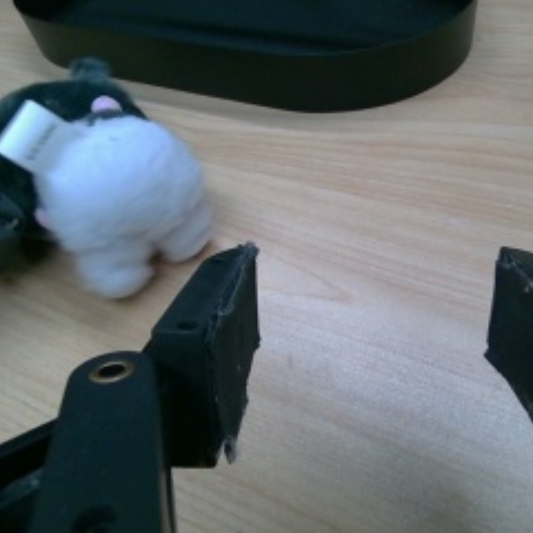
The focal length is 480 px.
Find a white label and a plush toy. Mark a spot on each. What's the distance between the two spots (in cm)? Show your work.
White label: pixel (36, 136), depth ≈ 14.0 cm
Plush toy: pixel (112, 194), depth ≈ 14.6 cm
Difference across the image ≈ 2.5 cm
Depth difference = 14.6 − 14.0 = 0.6 cm
Distance = √(difference across the image² + depth difference²) = √(2.5² + 0.6²) = 2.6 cm
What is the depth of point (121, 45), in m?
0.258
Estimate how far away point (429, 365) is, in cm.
14.6
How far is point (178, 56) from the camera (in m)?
0.245
